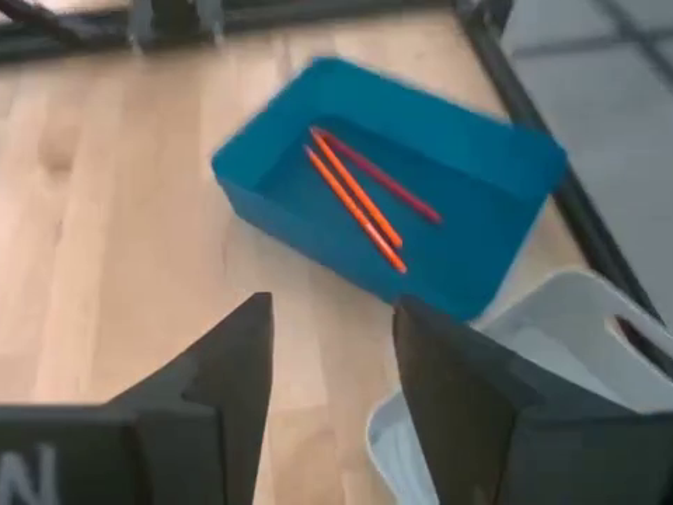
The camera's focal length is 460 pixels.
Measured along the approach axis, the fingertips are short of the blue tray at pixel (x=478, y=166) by 0.347 meters.
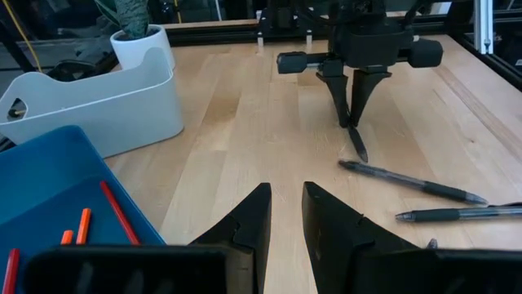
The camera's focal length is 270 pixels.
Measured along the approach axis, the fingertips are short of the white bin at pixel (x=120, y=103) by 0.200 meters.
